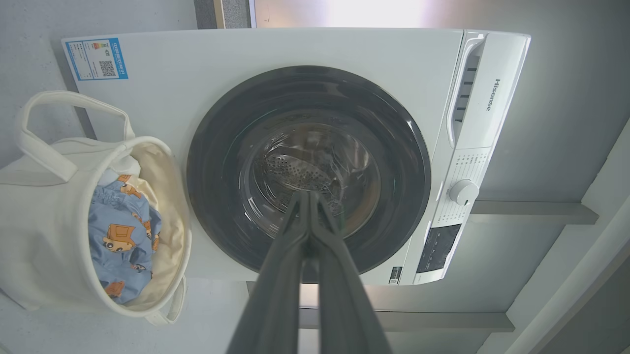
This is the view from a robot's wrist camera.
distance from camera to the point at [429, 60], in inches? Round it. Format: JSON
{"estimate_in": 15}

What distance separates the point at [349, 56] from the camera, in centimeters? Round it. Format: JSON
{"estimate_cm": 41}

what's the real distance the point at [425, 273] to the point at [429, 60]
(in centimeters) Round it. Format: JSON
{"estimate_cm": 55}

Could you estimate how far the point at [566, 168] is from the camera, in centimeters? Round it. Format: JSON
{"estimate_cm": 140}

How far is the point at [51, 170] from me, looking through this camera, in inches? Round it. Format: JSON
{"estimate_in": 11}

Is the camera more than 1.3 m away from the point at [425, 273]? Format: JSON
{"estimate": false}

